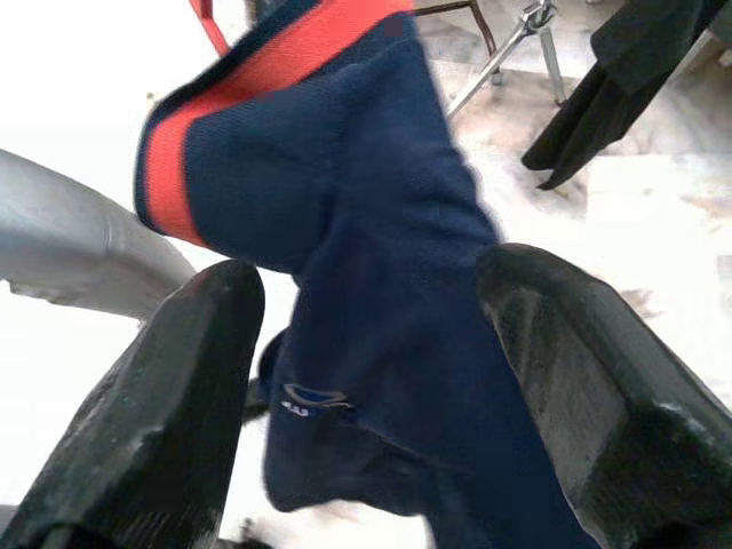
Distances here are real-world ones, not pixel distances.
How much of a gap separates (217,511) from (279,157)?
0.070m

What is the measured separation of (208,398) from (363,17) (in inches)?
3.54

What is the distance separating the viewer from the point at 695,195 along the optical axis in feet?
3.550

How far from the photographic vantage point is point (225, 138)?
0.330 ft

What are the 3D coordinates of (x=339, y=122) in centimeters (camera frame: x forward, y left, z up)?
(10.4, 0.7, 3.3)

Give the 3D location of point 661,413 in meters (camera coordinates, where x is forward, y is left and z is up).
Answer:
(0.056, -0.036, -0.018)

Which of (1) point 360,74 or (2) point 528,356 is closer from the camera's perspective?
(2) point 528,356

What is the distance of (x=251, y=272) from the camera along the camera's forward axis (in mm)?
94

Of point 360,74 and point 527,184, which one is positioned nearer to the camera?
point 360,74

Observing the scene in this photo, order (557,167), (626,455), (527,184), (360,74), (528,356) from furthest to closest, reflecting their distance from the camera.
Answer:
(527,184) > (557,167) > (360,74) > (528,356) > (626,455)

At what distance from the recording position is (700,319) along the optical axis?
942 millimetres

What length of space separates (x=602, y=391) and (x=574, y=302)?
0.014 m

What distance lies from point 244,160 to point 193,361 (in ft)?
0.177

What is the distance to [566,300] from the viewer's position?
7.1 centimetres

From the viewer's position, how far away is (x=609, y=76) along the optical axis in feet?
2.398

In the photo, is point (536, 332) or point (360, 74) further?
point (360, 74)

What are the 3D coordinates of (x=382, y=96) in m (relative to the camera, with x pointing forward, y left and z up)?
(0.106, -0.003, 0.039)

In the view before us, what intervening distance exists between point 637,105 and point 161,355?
2.979ft

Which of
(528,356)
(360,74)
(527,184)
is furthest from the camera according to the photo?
(527,184)

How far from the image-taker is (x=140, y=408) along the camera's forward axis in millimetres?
57

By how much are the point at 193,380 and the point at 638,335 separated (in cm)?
6.1

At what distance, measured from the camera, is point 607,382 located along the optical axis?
60 mm

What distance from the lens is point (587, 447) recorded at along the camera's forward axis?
0.066 meters
